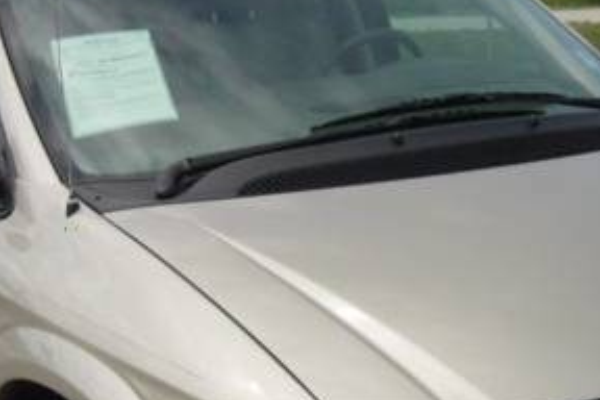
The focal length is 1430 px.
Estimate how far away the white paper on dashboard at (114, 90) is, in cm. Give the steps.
Edge pixels: (61, 89), (164, 71)
True size ≈ 24.1 cm
Size in pixels = √((164 − 61)² + (89 − 71)²) = 105 px
Depth = focal length × true size / size in pixels = 1430 × 24.1 / 105 = 328.2 cm
